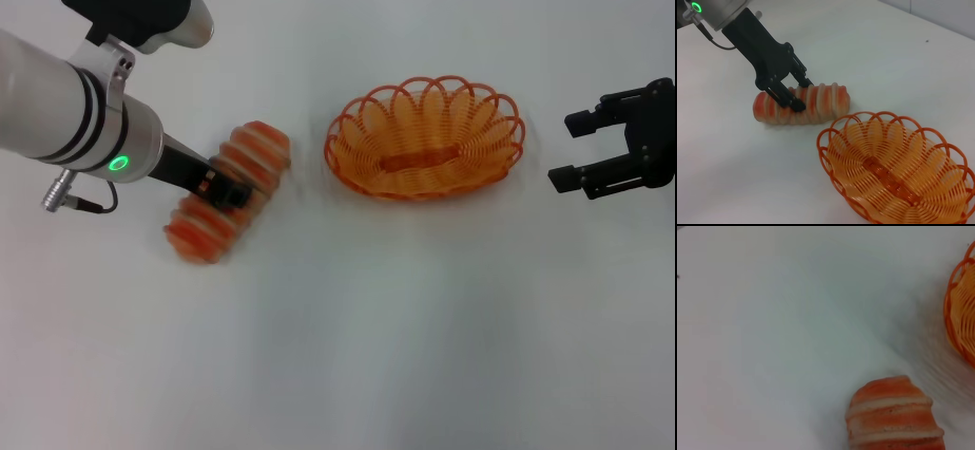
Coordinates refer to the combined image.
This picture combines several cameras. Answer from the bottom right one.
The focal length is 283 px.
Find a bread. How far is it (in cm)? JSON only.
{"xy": [893, 413], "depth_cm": 18.5}
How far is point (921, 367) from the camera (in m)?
0.246
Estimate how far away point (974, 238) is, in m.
0.315
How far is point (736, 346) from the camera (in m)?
0.253
